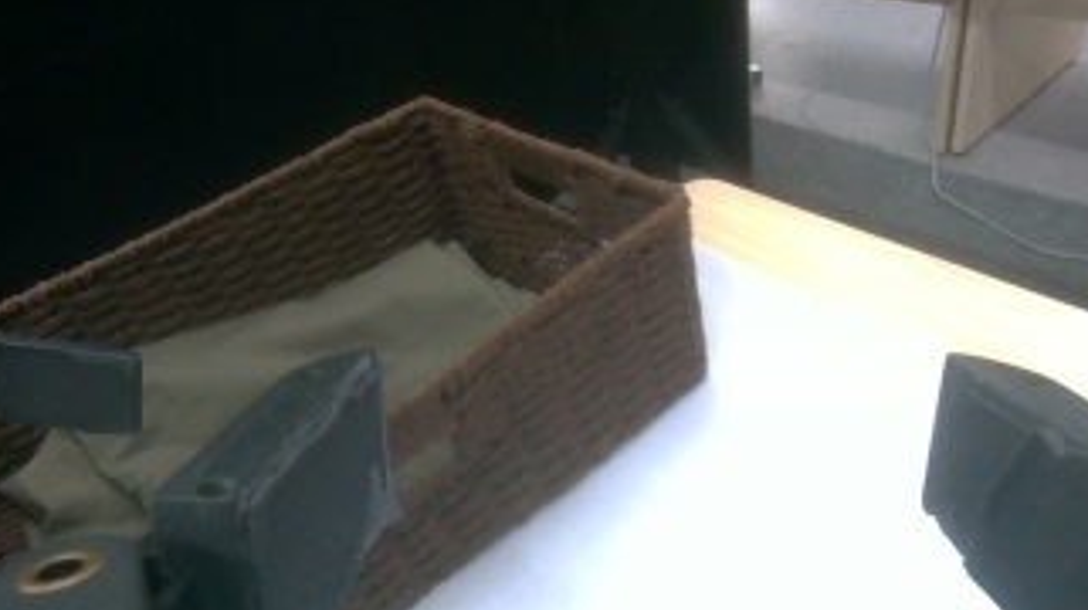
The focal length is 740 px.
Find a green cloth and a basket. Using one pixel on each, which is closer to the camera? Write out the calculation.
Green cloth: pixel (421, 306), depth ≈ 47.1 cm
Basket: pixel (432, 174), depth ≈ 54.3 cm
Compare the depths: 47.1 < 54.3
Closer to the camera: green cloth
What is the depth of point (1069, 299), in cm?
131.8
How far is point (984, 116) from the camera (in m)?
1.701
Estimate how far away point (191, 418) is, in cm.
43.7
